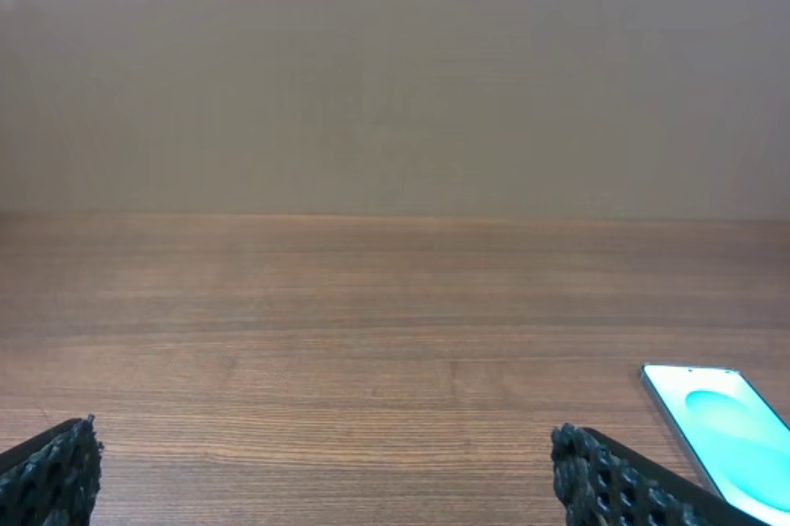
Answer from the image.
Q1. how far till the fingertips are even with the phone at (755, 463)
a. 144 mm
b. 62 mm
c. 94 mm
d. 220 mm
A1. a. 144 mm

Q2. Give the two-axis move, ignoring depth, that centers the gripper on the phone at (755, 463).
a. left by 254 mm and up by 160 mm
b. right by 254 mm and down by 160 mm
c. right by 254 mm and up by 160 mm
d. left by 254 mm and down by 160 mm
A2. b. right by 254 mm and down by 160 mm

